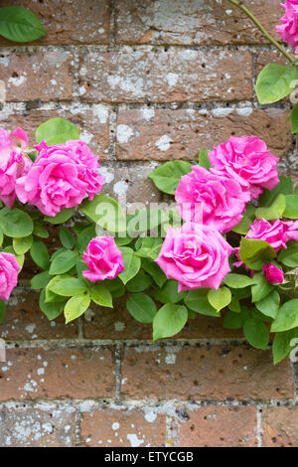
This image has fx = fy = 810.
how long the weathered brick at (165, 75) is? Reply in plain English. 8.8 inches, roughly.
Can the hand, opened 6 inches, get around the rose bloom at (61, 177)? yes
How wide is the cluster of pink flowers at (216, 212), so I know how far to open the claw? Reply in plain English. Just about 5.6 inches.
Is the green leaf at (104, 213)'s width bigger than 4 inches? no
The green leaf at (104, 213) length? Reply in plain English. Maybe 2.3 inches.
